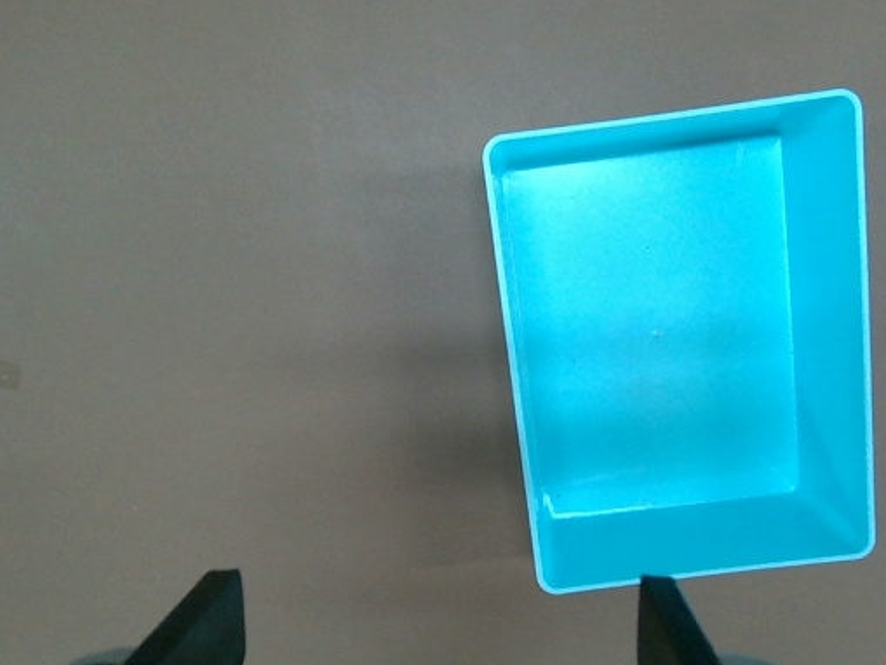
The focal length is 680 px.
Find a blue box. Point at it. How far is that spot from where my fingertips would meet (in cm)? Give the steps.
Where the fingertips would meet: at (447, 592), depth: about 16.4 cm
Blue box: at (683, 249), depth: about 53.1 cm
Forward = object depth - fingertip depth = 53.1 - 16.4 = 36.7 cm
Right of the fingertips: about 16.2 cm
Down from the fingertips: about -13.7 cm
Straight-line distance = sqrt(forward^2 + right^2 + down^2) = sqrt(36.7^2 + 16.2^2 + (-13.7)^2) = 42.4 cm
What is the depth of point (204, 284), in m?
0.540
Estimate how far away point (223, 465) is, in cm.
56.7
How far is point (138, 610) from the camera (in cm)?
59.3
